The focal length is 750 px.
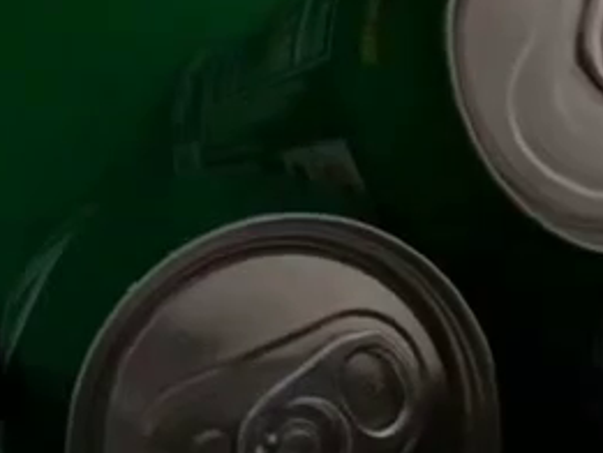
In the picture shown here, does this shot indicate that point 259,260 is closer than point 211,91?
Yes

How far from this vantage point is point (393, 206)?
101mm

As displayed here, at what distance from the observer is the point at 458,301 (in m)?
0.091

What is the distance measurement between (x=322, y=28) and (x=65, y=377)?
0.061 metres

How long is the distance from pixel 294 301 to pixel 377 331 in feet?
0.035

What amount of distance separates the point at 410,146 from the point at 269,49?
4.4cm

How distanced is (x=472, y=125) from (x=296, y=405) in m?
0.036

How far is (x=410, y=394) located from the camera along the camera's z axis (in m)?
0.090

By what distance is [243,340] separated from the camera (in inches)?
3.23

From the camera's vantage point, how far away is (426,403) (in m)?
0.091

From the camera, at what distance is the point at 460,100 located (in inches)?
3.45

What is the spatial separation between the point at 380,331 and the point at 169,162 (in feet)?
0.412

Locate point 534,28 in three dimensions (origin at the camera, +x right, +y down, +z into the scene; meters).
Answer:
(0.025, -0.022, 0.091)

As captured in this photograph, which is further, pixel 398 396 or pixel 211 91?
pixel 211 91

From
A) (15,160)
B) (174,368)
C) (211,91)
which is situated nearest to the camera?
(174,368)

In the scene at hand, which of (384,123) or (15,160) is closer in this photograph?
(384,123)

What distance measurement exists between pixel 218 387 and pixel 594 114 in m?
0.052

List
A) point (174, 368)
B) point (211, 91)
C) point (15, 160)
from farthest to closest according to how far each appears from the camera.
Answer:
point (15, 160) → point (211, 91) → point (174, 368)

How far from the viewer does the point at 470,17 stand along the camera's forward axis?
0.289 feet

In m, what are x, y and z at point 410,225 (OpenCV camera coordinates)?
(0.013, 0.000, 0.101)

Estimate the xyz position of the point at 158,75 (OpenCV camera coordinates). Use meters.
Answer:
(-0.039, -0.041, 0.202)

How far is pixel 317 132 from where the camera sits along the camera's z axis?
111 mm

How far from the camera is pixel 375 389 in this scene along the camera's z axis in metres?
0.088
